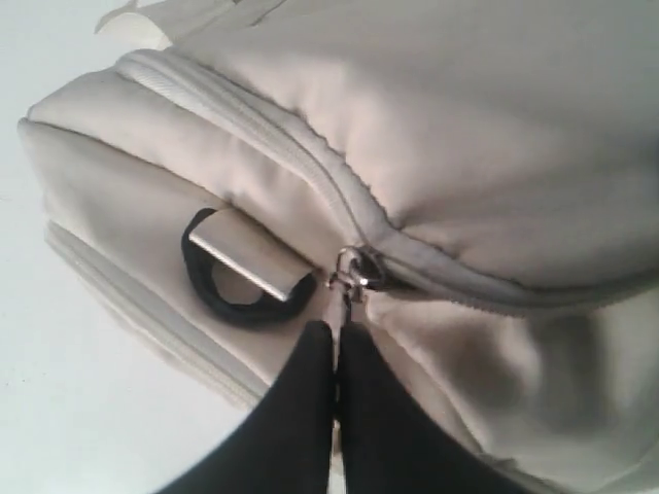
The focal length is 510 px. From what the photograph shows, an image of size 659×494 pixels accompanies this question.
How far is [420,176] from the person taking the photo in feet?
0.445

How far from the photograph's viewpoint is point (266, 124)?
0.154 meters

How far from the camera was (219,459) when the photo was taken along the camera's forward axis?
6.7 cm

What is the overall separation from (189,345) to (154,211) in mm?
53

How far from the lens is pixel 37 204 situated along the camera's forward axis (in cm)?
45.9

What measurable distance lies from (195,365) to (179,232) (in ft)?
0.157

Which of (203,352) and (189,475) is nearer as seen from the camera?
(189,475)

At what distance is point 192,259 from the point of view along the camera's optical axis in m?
0.169

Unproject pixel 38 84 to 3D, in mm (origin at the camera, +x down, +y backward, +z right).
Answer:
(-128, -470, -265)

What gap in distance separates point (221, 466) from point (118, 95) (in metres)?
0.152

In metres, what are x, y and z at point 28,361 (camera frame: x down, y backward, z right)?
(0.120, -0.448, -0.262)

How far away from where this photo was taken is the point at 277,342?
0.159m

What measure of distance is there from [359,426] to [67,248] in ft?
0.524

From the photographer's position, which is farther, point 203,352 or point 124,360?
point 124,360

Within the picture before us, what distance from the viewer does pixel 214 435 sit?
0.370 m

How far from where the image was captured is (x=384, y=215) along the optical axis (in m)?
0.139

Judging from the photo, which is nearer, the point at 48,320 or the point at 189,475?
the point at 189,475

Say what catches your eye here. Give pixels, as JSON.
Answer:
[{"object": "black D-ring", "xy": [248, 301]}]
